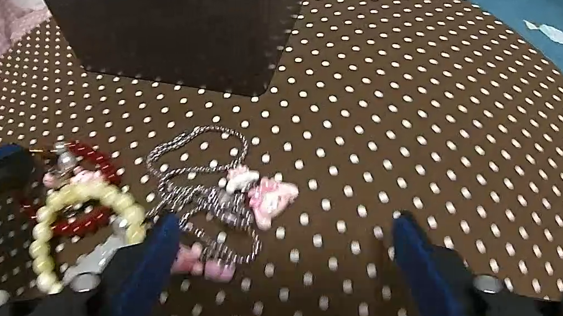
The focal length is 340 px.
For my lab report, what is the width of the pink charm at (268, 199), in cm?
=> 2.0 cm
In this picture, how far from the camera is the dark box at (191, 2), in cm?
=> 14.4 cm
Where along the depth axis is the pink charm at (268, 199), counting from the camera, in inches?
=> 5.8 in
